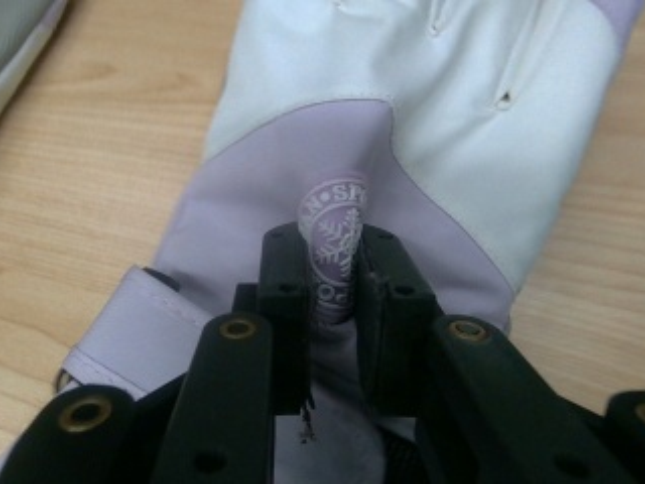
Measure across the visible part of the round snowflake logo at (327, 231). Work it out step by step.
Physical span ≈ 2.9 cm
Edges: (315, 317), (335, 181)
Span in the image = √((335 − 315)² + (317 − 181)²) = 137 px
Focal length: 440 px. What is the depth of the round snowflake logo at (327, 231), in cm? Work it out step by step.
Distance = focal length × physical span ÷ span in the image = 440 × 2.9 ÷ 137 = 9.3 cm
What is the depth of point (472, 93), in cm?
11.1
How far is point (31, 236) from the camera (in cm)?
15.9
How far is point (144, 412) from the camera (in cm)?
6.1
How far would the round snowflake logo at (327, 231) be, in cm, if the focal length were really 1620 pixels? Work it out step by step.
Distance = focal length × physical span ÷ span in the image = 1620 × 2.9 ÷ 137 = 34.3 cm
